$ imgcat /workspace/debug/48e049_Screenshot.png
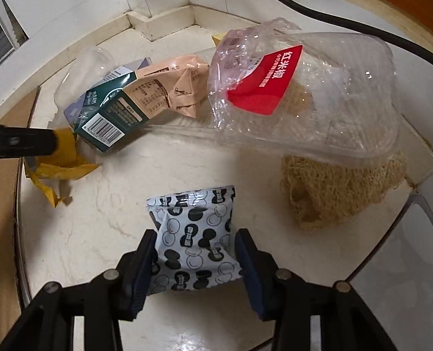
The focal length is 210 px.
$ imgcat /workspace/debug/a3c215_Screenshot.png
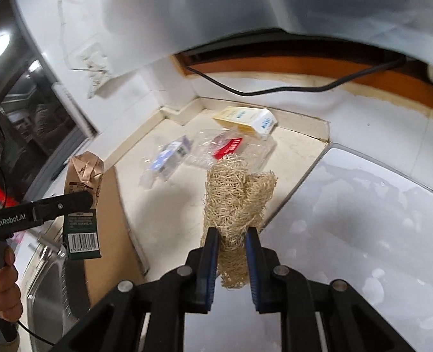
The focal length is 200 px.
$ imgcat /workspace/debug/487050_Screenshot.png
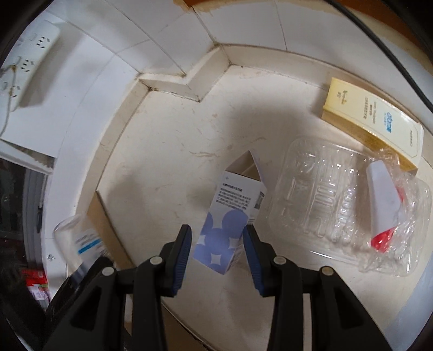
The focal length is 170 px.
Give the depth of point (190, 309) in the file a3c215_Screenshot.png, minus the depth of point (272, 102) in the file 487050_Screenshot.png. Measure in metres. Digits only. -0.11
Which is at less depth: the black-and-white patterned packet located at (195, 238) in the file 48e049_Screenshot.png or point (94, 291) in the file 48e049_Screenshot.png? point (94, 291) in the file 48e049_Screenshot.png
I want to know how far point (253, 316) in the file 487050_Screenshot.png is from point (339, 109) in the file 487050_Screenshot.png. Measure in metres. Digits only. 0.21
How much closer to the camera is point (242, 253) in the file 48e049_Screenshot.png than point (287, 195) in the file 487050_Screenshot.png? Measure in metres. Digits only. 0.05
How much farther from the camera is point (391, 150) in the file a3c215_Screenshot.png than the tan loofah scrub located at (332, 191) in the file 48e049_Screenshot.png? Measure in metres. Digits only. 0.09
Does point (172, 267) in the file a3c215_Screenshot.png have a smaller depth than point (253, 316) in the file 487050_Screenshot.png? no
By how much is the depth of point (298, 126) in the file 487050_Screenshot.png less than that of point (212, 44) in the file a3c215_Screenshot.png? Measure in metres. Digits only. 0.15
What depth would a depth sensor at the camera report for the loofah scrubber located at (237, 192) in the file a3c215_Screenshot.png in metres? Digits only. 0.12
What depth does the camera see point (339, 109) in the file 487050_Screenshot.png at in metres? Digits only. 0.10
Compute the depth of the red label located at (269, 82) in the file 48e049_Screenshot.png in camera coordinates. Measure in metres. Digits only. 0.10
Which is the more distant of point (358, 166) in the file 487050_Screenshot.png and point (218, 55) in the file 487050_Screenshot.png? point (218, 55) in the file 487050_Screenshot.png
